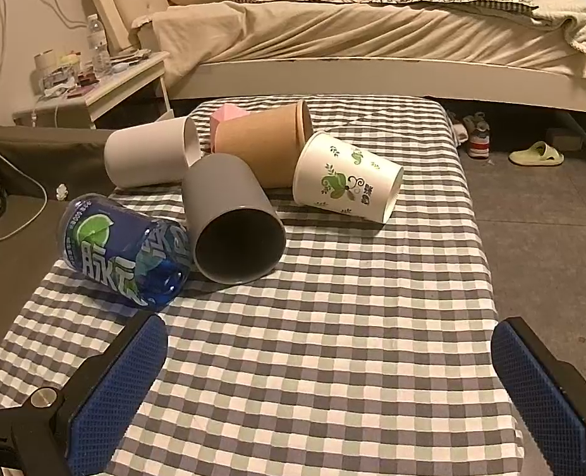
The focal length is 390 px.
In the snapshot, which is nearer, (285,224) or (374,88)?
(285,224)

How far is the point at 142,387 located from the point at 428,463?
0.166 m

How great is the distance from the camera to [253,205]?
275 millimetres

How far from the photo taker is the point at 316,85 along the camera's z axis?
130.4cm

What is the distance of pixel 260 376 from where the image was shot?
9.55 inches

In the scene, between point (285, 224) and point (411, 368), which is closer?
point (411, 368)

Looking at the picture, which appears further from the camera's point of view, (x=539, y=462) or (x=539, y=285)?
(x=539, y=285)

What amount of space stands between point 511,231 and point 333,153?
0.955m

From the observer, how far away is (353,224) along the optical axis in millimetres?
349

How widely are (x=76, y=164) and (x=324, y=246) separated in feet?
2.409

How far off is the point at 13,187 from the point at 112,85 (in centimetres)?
42.5

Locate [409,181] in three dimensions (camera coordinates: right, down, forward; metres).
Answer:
(0.121, -0.059, 0.392)

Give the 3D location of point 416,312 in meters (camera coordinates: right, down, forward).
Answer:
(0.087, 0.054, 0.265)

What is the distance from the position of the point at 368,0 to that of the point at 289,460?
1.370 m

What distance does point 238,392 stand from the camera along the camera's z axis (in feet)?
0.768

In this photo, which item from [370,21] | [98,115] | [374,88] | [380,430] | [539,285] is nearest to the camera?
[380,430]

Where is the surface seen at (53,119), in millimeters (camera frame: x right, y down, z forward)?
(-734, -335, 977)

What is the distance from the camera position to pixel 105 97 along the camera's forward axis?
3.410 ft

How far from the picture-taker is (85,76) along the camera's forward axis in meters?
1.074

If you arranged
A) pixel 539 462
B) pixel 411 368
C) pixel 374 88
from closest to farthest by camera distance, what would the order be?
1. pixel 411 368
2. pixel 539 462
3. pixel 374 88

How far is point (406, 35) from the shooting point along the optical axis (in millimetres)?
1146

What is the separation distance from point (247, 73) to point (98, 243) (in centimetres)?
122.9

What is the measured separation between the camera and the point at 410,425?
0.662 feet
